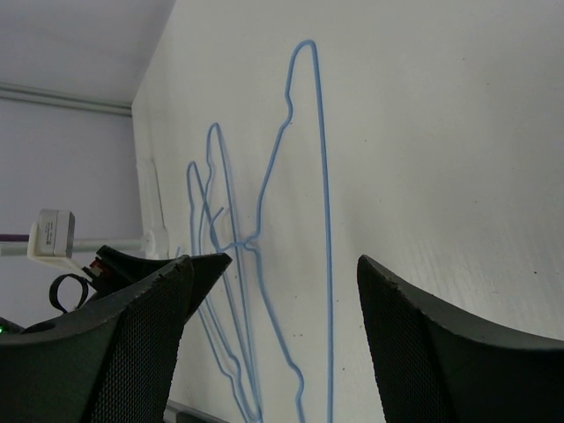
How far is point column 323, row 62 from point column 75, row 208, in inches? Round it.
29 inches
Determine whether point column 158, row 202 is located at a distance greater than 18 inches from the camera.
yep
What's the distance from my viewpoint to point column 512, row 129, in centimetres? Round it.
19 centimetres
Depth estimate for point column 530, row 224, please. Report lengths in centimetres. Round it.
18 centimetres
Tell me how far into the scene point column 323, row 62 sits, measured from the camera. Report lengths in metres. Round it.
0.31 metres
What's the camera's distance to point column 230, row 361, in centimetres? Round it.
46 centimetres
